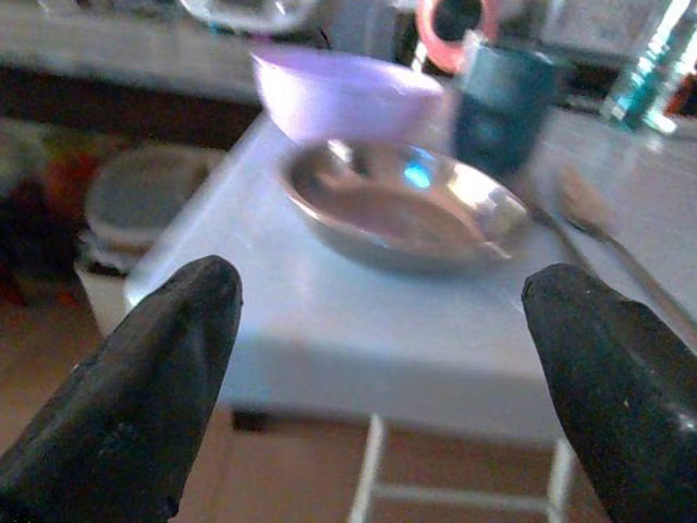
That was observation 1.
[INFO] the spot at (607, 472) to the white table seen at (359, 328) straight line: 11.0 cm.
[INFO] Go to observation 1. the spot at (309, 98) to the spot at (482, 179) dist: 12.0 cm.
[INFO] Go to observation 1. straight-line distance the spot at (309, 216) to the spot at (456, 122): 20.0 cm.
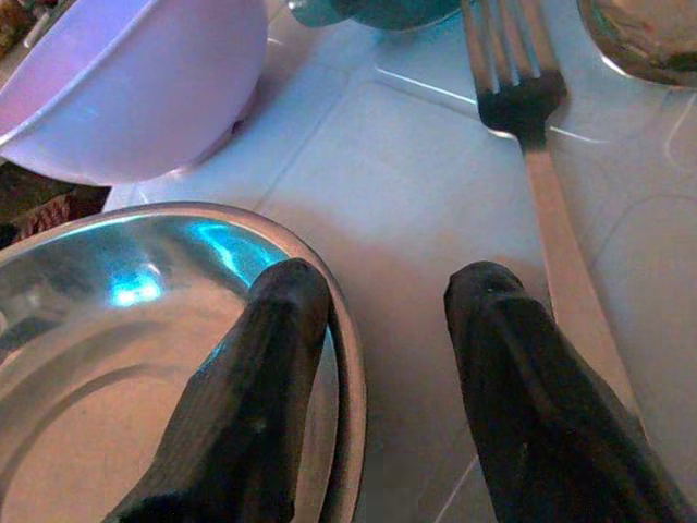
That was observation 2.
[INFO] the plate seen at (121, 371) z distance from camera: 14.8 cm.
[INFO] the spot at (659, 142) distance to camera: 10.4 cm.
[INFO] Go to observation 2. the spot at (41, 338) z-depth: 15.8 cm.
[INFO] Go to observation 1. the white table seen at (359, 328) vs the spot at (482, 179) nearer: The white table seen at (359, 328).
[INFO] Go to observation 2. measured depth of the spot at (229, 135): 20.2 cm.
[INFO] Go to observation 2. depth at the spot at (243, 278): 14.5 cm.
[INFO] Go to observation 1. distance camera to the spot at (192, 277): 8.3 cm.
